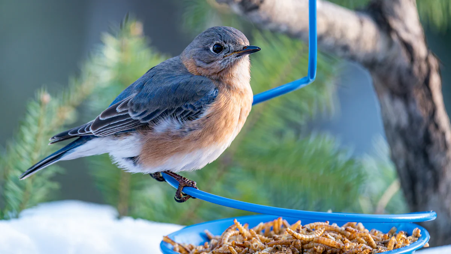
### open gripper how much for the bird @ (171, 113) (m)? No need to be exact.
From the image, the width of the bird @ (171, 113) is estimated at 0.06 m.

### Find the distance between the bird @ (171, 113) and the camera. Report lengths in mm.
From where the picture was taken, the bird @ (171, 113) is about 379 mm away.

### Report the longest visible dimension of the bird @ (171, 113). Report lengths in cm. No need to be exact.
Measured end to end, the bird @ (171, 113) is approximately 16 cm.

